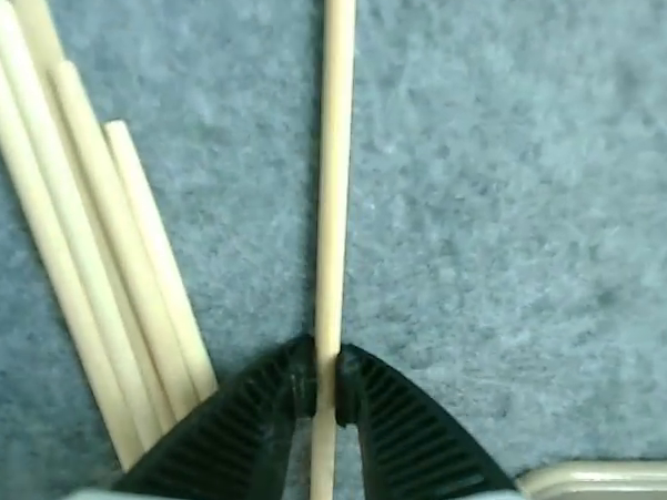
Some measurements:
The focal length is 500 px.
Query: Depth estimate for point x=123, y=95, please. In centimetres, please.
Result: 10.2 cm.
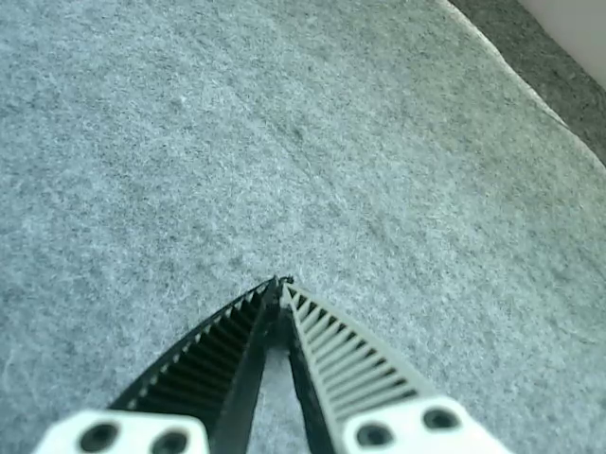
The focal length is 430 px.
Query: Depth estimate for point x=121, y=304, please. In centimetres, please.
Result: 15.8 cm.
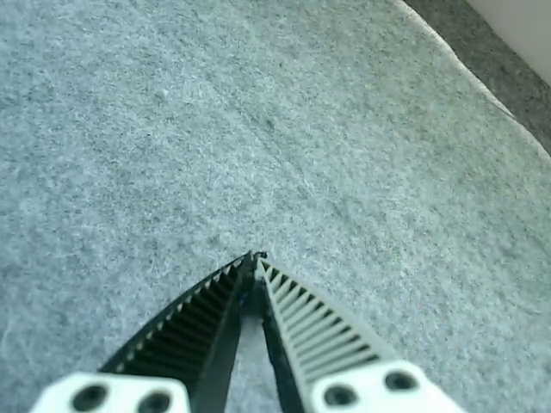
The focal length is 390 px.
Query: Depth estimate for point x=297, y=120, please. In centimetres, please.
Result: 23.3 cm.
